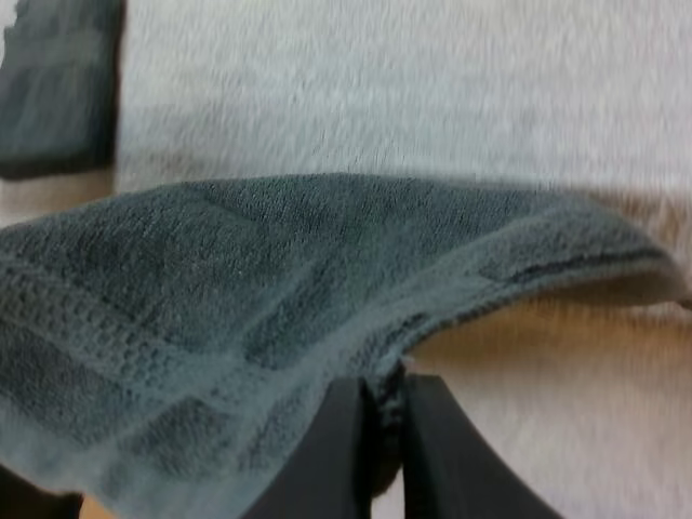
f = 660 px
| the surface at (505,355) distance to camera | 33.1 cm |
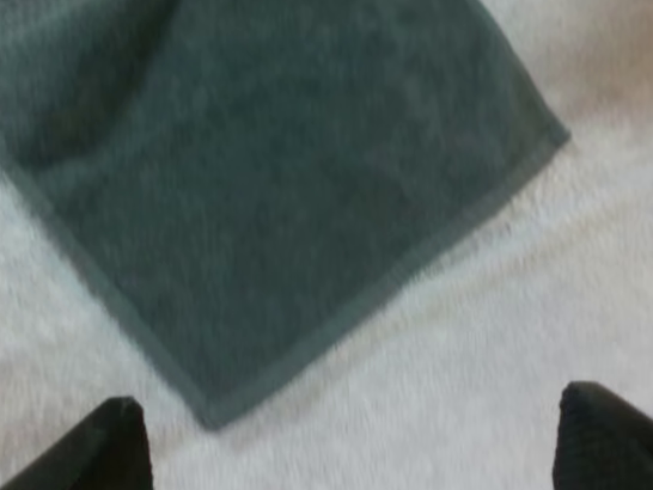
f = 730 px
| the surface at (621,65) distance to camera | 48.6 cm |
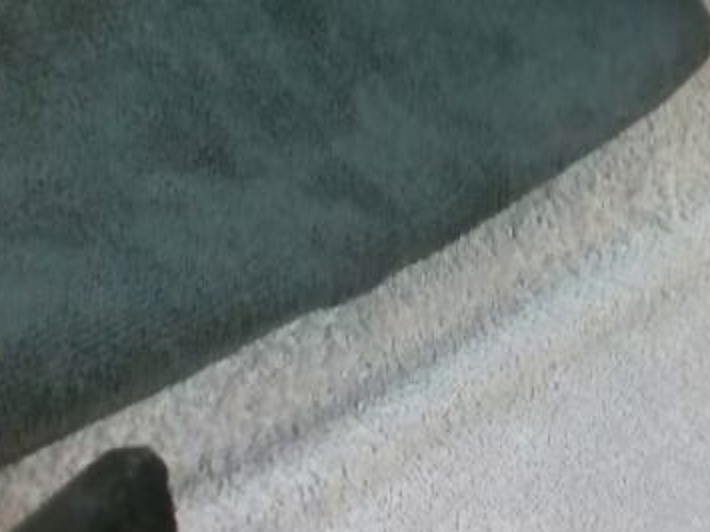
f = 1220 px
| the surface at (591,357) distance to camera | 38.2 cm |
